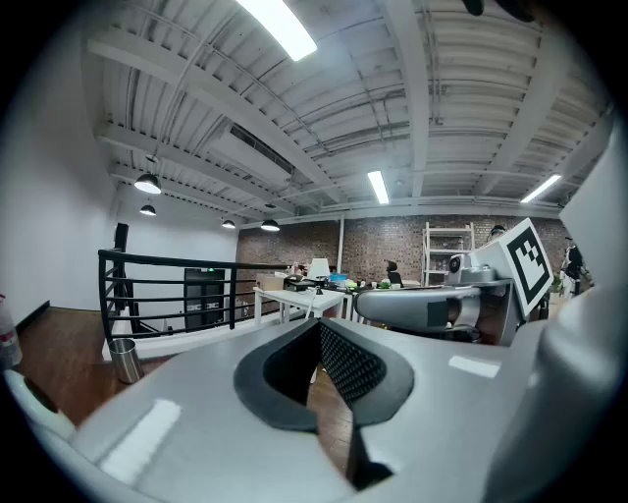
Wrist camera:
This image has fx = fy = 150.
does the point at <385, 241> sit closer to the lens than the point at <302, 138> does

No.

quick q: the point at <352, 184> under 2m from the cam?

No.

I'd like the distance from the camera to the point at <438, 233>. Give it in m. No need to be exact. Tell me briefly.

2.8m from the camera.

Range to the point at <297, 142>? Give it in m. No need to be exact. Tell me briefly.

Estimated at 2.2m.

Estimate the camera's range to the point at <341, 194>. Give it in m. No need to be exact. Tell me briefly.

The point at <341, 194> sits about 3.9m away.

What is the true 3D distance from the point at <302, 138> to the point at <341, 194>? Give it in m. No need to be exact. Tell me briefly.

About 2.1m.

